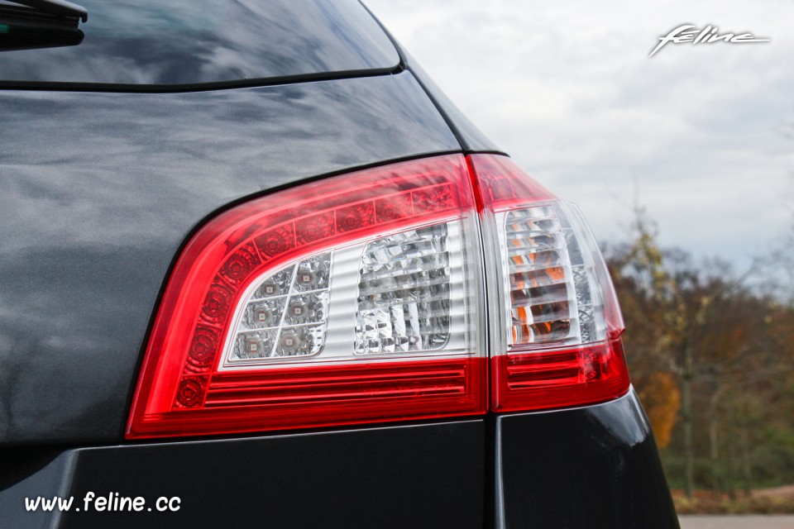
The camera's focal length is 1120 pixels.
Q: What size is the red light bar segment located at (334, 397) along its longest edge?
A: 12.7in.
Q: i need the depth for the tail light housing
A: 42.5in.
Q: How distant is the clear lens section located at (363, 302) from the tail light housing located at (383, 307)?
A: 0.8in.
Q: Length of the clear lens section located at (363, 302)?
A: 9.6in.
